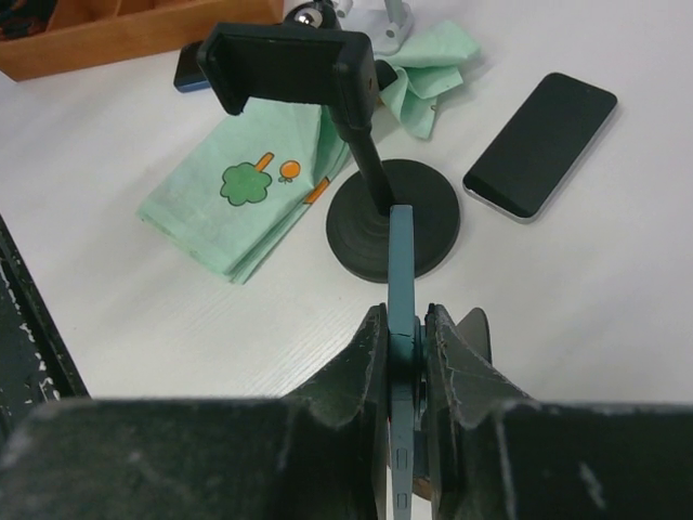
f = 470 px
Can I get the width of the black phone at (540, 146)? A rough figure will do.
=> About 7 cm, judging by the image.
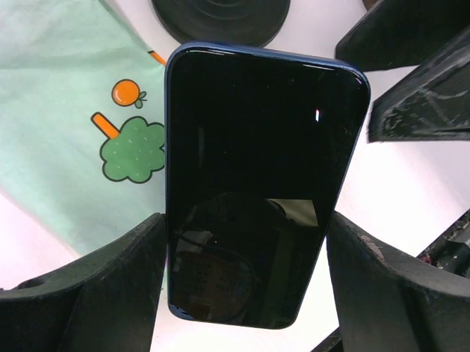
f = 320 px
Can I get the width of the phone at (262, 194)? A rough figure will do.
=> About 7 cm, judging by the image.
